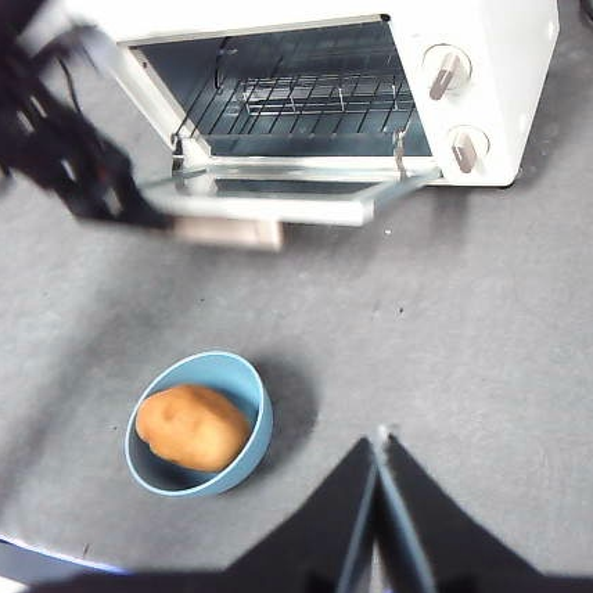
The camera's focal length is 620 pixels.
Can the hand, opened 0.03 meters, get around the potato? No
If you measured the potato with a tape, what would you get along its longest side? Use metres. 0.087
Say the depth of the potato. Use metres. 0.477
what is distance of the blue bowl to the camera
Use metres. 0.530
